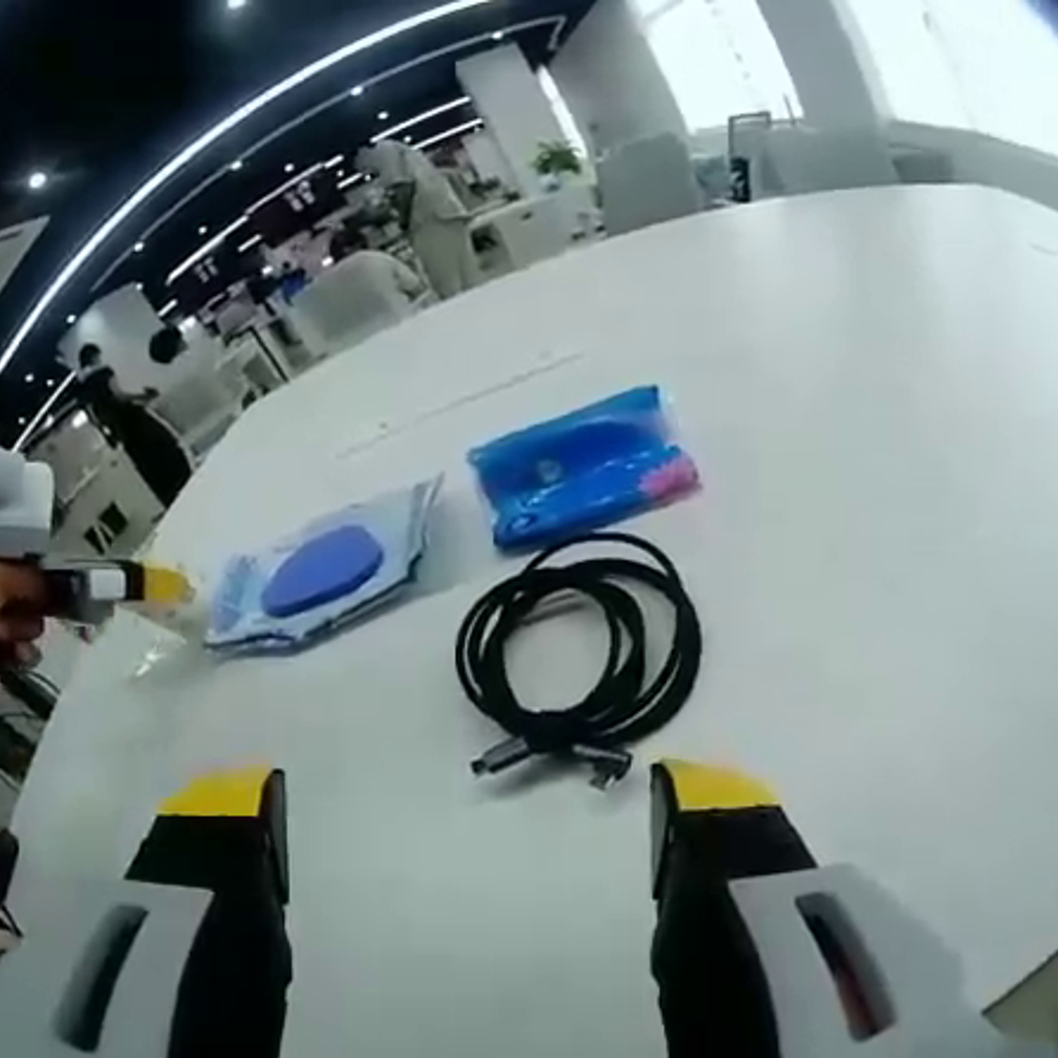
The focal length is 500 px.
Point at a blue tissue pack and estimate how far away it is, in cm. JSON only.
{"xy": [558, 480], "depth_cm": 30.3}
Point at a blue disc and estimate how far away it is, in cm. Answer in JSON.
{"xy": [338, 563], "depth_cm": 35.8}
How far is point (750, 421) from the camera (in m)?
0.29
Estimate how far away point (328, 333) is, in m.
2.23
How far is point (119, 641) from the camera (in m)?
0.51
